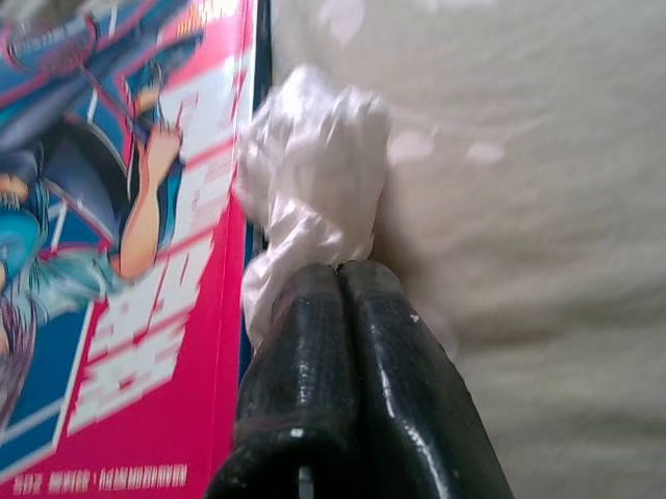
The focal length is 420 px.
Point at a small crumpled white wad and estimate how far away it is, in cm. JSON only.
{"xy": [318, 167], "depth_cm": 10.8}
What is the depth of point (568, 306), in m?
0.10
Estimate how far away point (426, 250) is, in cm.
11.6
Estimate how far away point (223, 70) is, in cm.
16.4
